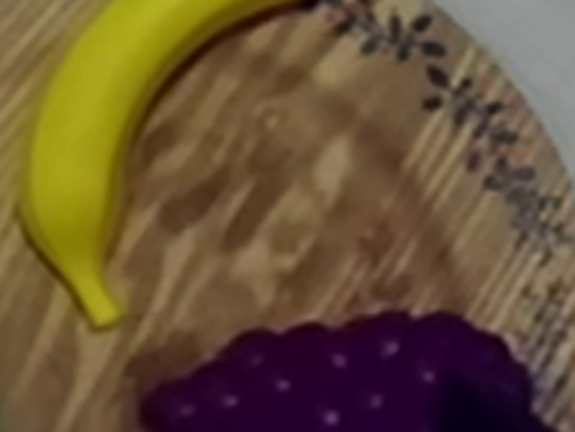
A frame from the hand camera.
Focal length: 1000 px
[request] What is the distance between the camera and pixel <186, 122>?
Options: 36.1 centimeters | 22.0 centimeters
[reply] 36.1 centimeters
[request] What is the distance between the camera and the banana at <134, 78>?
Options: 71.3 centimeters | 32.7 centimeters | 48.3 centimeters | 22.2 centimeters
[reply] 32.7 centimeters
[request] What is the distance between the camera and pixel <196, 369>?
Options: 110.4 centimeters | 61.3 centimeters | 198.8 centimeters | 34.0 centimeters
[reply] 34.0 centimeters
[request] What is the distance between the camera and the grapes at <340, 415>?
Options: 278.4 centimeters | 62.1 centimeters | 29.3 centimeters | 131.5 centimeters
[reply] 29.3 centimeters
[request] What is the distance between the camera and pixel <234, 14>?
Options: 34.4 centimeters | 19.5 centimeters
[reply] 34.4 centimeters
